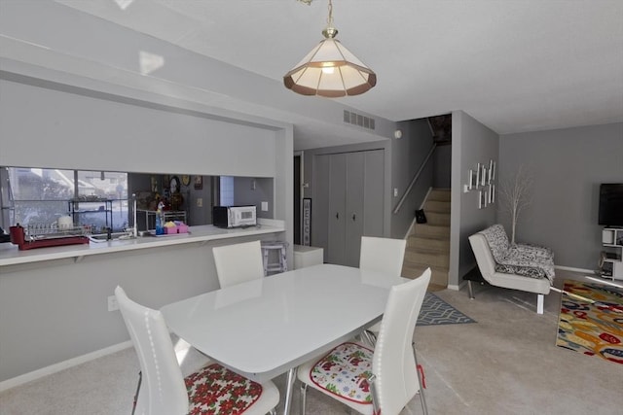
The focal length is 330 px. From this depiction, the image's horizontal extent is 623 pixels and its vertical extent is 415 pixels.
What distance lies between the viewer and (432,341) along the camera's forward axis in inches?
113

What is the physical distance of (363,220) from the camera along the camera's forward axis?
213 inches

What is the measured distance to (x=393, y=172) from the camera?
5.08 m

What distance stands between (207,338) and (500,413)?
5.91 ft

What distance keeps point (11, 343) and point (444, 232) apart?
525 cm

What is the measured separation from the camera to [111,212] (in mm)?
3924

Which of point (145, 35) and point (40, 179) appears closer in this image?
point (145, 35)

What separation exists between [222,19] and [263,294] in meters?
1.73

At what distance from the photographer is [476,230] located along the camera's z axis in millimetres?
5086

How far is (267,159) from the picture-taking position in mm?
3852

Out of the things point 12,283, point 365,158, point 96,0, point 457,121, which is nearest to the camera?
point 96,0

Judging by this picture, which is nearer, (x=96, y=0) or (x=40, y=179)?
(x=96, y=0)

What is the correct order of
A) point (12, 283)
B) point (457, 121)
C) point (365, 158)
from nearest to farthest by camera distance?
point (12, 283)
point (457, 121)
point (365, 158)

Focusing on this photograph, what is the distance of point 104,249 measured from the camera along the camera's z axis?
2.44m

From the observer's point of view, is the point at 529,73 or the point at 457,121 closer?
the point at 529,73

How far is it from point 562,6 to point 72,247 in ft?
11.9

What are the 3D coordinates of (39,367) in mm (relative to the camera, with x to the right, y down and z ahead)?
(-1910, 1127, 2309)

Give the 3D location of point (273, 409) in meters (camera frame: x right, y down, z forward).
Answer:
(-0.17, 0.91, 1.48)

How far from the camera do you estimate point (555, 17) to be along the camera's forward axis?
2.05 m

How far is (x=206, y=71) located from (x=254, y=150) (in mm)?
1204

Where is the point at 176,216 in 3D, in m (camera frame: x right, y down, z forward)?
(-2.05, 0.13, 5.01)

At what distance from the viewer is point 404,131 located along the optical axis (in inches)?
211

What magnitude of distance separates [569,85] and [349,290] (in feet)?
10.7
